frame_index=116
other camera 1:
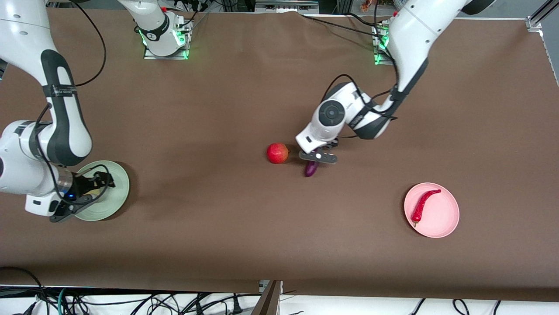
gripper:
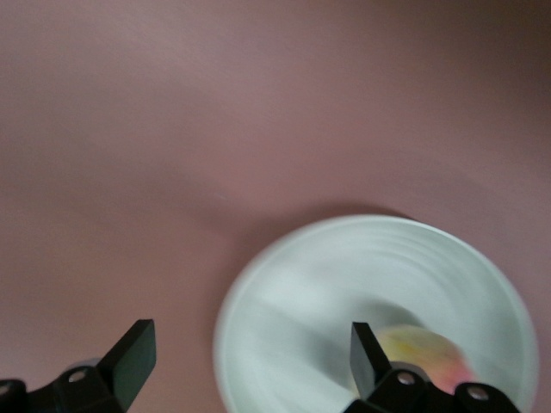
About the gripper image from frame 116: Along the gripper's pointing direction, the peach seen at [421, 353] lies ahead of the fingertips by 4.7 cm.
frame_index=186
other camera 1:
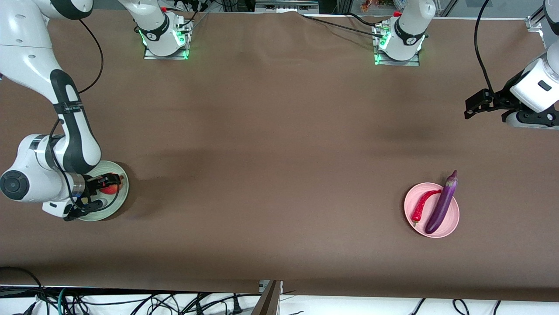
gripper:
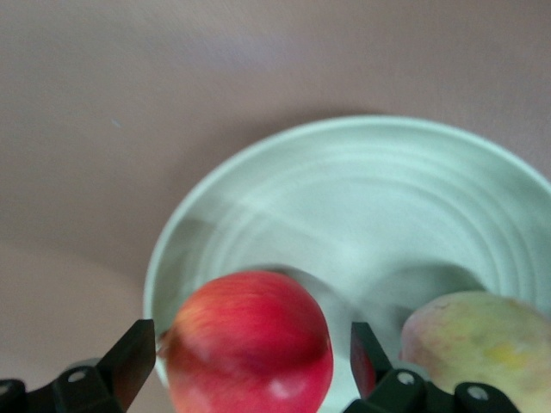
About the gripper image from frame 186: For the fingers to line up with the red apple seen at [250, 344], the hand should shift 0.1 cm to the left.
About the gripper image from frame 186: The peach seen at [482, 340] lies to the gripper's right.
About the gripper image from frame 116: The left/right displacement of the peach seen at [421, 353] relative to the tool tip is 10.5 cm to the right.
